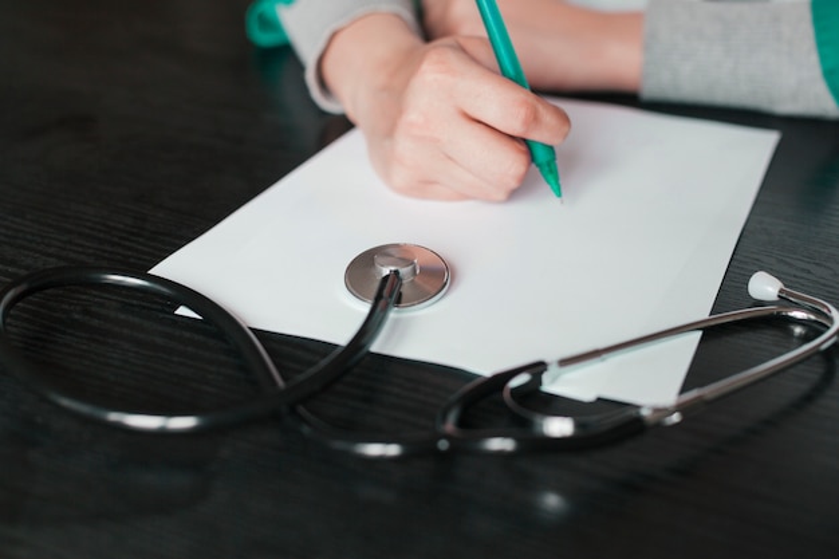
What is the longest measurement of the white paper @ 511,250, in millimetres?
Answer:
274 mm
Length of the stethoscope chest piece (longest side), in millimetres?
Answer:
46 mm
